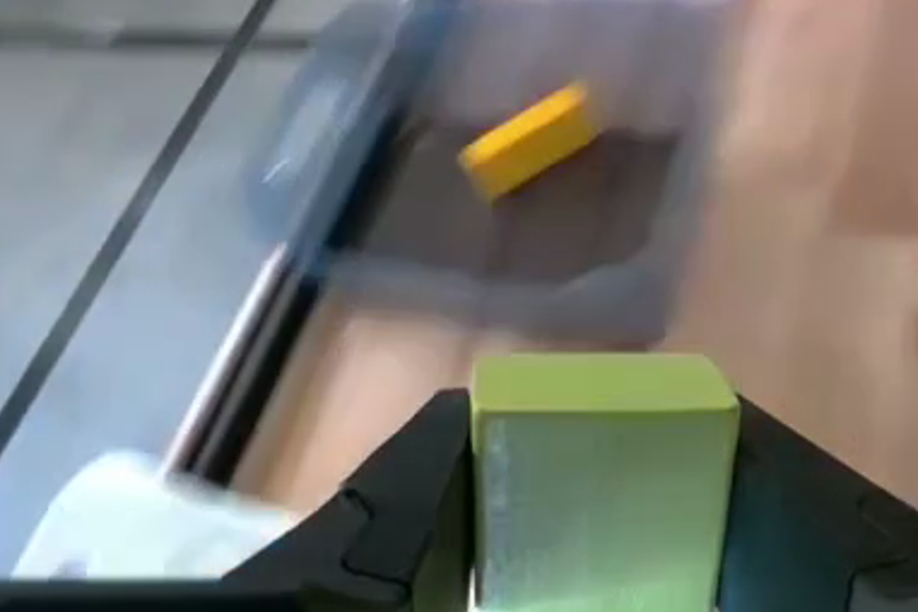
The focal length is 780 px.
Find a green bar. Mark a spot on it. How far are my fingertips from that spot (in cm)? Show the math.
Where the fingertips would meet: at (589, 432), depth: about 11.0 cm
Green bar: at (601, 487), depth: about 8.6 cm
Forward = object depth - fingertip depth = 8.6 - 11.0 = -2.4 cm
Right of the fingertips: about -0.1 cm
Down from the fingertips: about 0.2 cm
Straight-line distance = sqrt(forward^2 + right^2 + down^2) = sqrt((-2.4)^2 + (-0.1)^2 + 0.2^2) = 2.4 cm
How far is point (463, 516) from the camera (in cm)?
8.9
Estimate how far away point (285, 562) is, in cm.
6.1
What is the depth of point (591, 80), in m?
0.40
